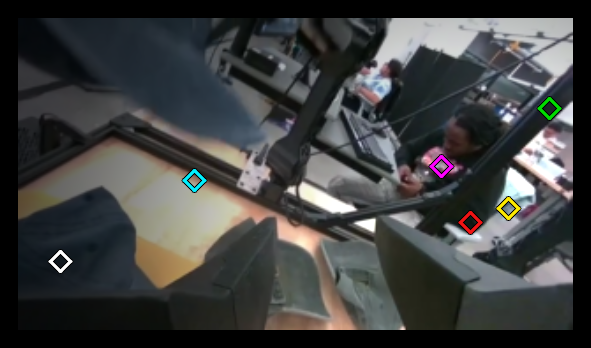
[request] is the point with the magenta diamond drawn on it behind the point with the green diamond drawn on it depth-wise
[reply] yes
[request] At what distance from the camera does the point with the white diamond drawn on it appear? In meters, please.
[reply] 0.27 metres
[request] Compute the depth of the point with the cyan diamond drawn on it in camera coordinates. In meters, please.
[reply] 0.61 metres
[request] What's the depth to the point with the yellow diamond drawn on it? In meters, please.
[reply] 1.48 metres
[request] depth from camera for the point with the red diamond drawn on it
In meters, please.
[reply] 1.32 metres
